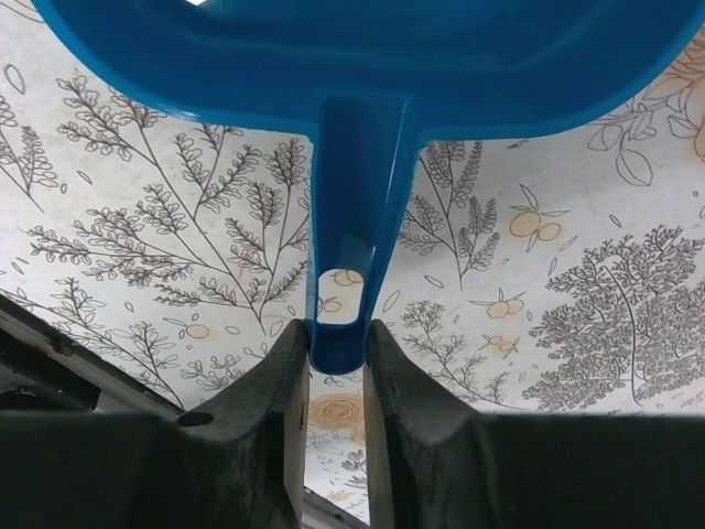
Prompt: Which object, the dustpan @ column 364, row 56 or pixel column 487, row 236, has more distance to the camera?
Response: The more distant is pixel column 487, row 236.

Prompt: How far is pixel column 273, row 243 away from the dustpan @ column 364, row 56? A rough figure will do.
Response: My estimate is 3 in.

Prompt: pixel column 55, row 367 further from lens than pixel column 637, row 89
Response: yes

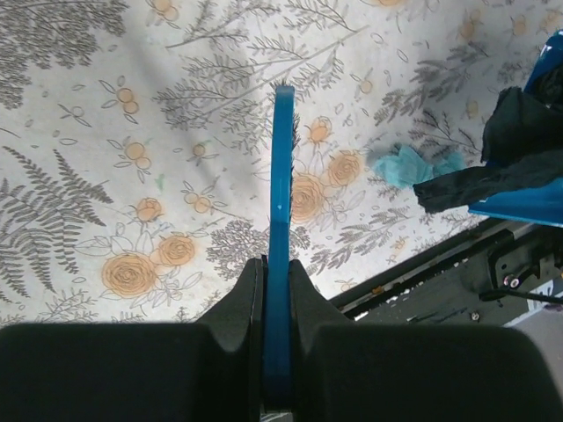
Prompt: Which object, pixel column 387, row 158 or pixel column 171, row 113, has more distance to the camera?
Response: The more distant is pixel column 387, row 158.

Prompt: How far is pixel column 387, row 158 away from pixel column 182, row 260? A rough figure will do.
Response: My estimate is 7 in.

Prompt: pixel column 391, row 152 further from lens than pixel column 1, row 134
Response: yes

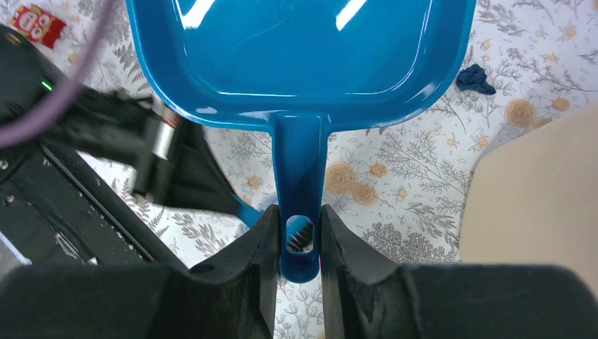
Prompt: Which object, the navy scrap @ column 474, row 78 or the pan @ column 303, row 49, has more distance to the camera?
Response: The more distant is the navy scrap.

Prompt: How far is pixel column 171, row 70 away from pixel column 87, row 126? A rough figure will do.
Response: My estimate is 7 in.

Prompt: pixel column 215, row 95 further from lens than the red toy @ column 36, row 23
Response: no

